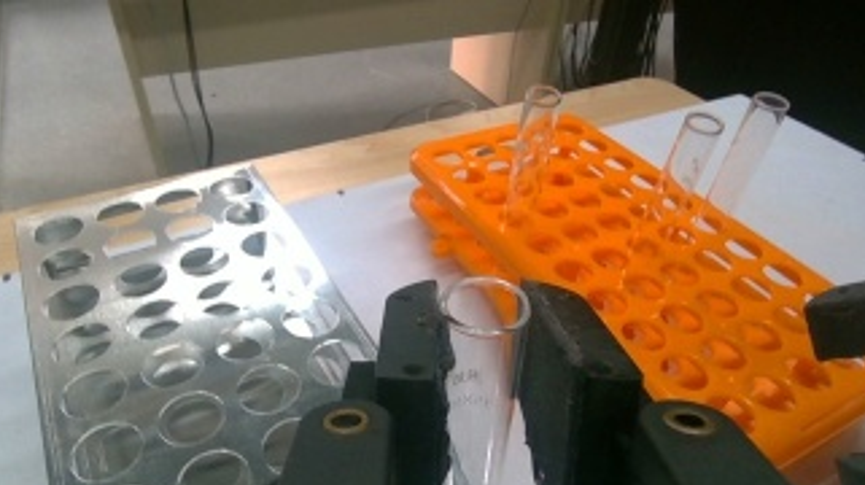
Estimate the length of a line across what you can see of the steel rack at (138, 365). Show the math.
Real span: about 10.2 cm
Edges: (36, 374), (358, 319)
Span in pixels = sqrt((358 - 36)^2 + (374 - 319)^2) = 327 px
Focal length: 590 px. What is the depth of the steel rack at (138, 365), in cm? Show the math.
Depth = focal length * real span / span in pixels = 590 * 10.2 / 327 = 18.4 cm
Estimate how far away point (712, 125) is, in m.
0.230
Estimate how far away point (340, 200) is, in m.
0.382
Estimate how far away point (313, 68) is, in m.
2.296
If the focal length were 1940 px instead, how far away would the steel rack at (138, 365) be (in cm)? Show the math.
Depth = focal length * real span / span in pixels = 1940 * 10.2 / 327 = 60.5 cm
